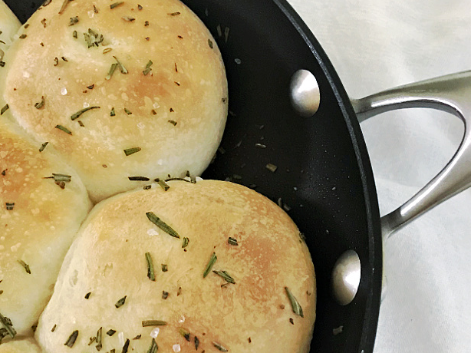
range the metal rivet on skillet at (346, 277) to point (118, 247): 7.0 cm.
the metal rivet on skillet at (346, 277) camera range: 27.9 cm.
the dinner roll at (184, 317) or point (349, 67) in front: The dinner roll at (184, 317).
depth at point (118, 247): 27.1 cm.
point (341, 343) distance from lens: 27.2 cm.
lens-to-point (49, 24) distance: 30.5 cm.
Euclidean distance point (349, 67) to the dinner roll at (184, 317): 13.3 cm.
